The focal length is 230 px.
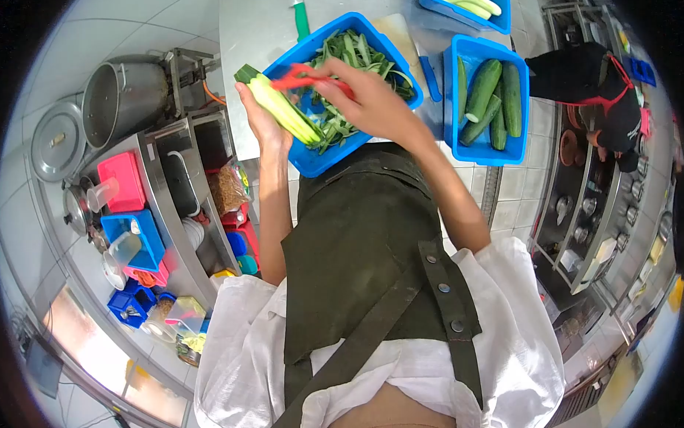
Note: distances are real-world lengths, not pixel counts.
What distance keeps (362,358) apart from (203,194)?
100.1 centimetres

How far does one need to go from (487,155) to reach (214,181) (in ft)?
4.251

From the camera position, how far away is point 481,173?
1.487 metres

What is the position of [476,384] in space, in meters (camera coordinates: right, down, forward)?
(0.123, 0.155, 0.135)

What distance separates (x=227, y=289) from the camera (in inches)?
12.87

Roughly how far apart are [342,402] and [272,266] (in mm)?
308

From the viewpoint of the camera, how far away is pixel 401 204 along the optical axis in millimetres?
355

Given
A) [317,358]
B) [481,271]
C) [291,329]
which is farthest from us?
[481,271]

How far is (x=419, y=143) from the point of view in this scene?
268 mm

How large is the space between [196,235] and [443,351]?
111.8 centimetres

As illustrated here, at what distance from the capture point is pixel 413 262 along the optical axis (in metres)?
0.293

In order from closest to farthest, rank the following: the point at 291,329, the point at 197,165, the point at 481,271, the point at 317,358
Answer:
the point at 317,358
the point at 291,329
the point at 481,271
the point at 197,165

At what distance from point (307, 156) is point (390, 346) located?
1.368 ft

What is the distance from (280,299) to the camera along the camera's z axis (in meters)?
0.253

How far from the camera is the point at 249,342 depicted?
0.194 metres

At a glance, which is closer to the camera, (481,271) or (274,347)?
(274,347)

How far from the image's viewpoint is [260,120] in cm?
30.1

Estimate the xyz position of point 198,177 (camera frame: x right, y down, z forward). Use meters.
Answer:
(-0.632, -0.165, 0.850)

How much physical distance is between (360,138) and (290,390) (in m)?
0.433

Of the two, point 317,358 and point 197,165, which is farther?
point 197,165

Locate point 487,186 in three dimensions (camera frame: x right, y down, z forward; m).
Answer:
(1.311, -0.259, 1.730)

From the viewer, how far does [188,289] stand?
3.102 ft

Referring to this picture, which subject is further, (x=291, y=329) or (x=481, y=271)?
(x=481, y=271)
